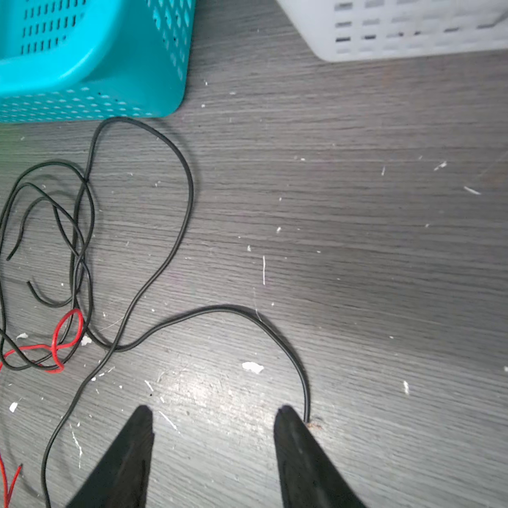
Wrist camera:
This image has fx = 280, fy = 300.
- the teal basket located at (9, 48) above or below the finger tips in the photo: Above.
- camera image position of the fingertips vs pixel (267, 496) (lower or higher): Higher.
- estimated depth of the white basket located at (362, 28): 12 centimeters.
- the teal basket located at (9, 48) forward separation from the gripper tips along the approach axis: 24 centimeters.
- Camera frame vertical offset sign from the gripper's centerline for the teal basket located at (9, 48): Up.
